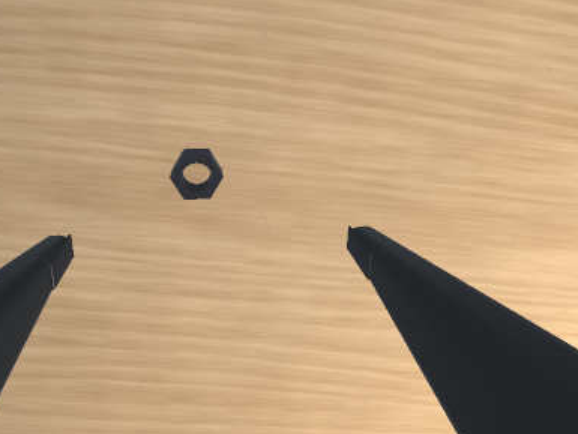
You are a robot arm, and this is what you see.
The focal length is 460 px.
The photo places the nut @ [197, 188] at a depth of 38.4 centimetres.
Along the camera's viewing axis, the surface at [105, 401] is 46.7 centimetres out.
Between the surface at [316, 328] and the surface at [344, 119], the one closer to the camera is the surface at [344, 119].
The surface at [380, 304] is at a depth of 47.8 centimetres.
